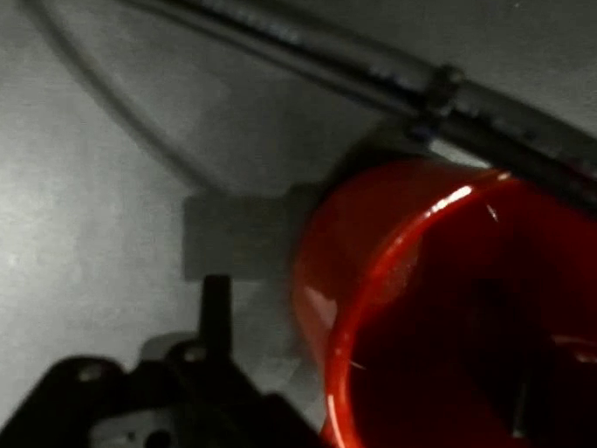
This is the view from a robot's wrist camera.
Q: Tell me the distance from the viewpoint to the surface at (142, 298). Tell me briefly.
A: Relative to the camera, the surface at (142, 298) sits at a depth of 20.9 cm.
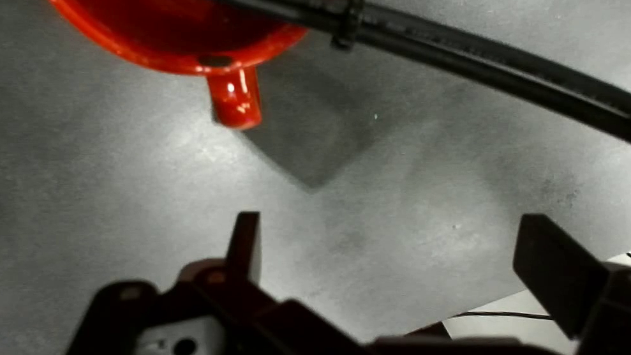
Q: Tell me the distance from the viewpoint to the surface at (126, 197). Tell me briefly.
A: Relative to the camera, the surface at (126, 197) sits at a depth of 22.6 cm.
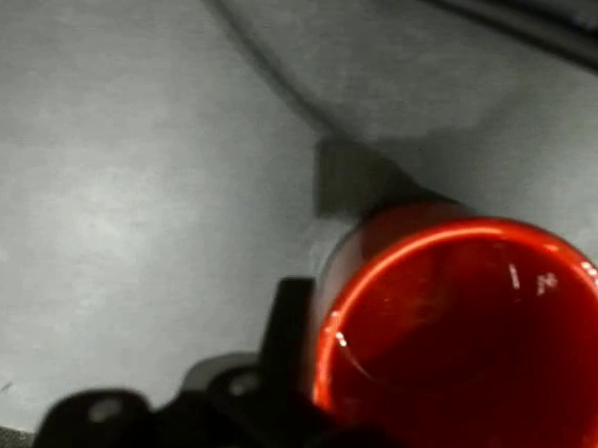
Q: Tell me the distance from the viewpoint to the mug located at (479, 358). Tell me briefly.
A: Relative to the camera, the mug located at (479, 358) sits at a depth of 28.3 cm.
